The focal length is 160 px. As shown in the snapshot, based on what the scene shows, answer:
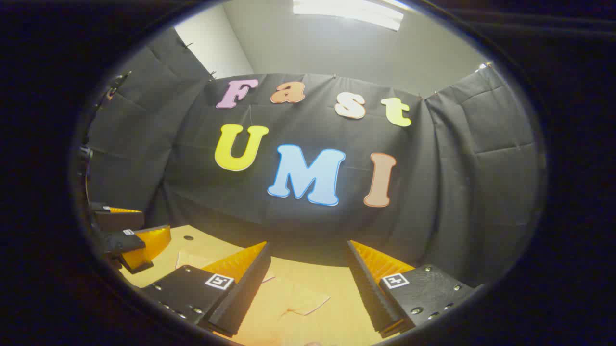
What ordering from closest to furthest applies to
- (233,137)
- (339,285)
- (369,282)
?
(369,282) < (339,285) < (233,137)

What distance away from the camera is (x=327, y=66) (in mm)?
1438

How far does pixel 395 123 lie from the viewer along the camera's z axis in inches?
31.10

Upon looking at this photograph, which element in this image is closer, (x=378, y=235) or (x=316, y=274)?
(x=316, y=274)

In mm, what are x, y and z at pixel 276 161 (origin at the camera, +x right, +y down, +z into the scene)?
(-166, -90, 780)

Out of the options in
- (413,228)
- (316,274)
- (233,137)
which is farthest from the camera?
(233,137)

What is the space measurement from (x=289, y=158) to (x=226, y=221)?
0.51 meters

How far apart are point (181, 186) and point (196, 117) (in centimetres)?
64.4

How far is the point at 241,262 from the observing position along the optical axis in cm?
9.4

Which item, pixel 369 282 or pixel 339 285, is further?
pixel 339 285

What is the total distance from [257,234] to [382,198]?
654mm

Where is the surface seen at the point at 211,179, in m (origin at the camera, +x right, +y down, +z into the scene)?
(-0.553, 0.019, 0.751)

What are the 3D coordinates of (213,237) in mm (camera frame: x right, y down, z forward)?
(-509, 370, 652)

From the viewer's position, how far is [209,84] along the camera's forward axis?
105.0cm

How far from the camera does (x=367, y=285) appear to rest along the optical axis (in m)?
0.07

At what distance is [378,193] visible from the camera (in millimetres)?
712

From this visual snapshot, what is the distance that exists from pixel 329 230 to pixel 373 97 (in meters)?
1.03

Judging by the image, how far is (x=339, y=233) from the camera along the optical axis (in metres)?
0.69

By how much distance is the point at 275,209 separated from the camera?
0.71m

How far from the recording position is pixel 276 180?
75.1 centimetres

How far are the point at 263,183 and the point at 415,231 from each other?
2.802ft

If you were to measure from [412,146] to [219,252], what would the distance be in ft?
3.92

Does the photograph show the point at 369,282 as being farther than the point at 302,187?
No
